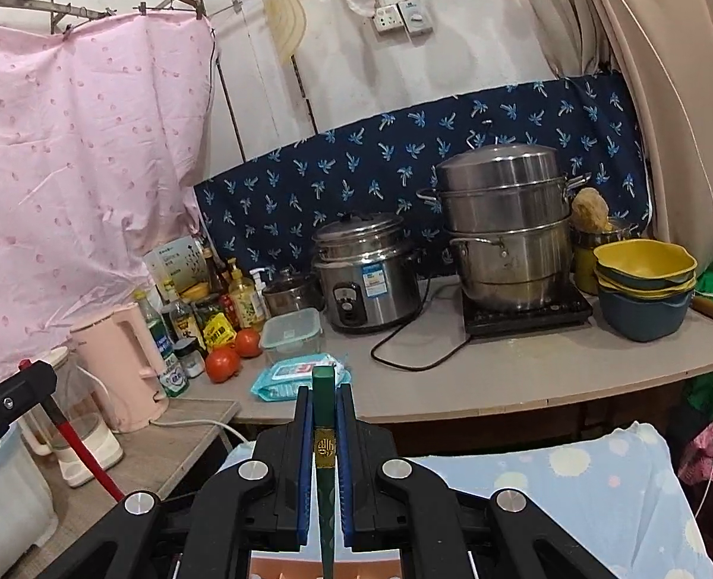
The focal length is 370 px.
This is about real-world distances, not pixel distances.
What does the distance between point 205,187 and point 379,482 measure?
51.20 inches

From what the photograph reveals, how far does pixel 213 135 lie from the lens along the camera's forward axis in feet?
3.983

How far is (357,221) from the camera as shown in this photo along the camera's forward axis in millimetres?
887

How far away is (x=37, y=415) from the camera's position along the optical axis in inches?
19.20

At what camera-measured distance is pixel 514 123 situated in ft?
2.925

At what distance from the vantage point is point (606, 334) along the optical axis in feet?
2.019

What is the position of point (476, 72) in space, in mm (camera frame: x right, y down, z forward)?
(385, -676, 965)

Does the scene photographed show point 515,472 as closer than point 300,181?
Yes

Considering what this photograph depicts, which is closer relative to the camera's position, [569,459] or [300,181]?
[569,459]

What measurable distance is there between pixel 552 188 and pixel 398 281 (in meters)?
0.417

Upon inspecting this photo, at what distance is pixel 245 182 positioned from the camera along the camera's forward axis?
3.761 feet

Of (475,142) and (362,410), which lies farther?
(475,142)

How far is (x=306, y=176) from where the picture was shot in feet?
3.583

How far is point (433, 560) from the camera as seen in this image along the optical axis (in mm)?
46

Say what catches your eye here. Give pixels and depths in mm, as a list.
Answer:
- green chopstick [327, 526]: 110 mm

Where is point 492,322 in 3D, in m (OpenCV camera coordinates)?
(0.280, 0.065, 0.717)

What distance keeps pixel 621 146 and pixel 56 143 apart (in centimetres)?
149.1

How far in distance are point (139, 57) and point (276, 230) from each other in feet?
2.502
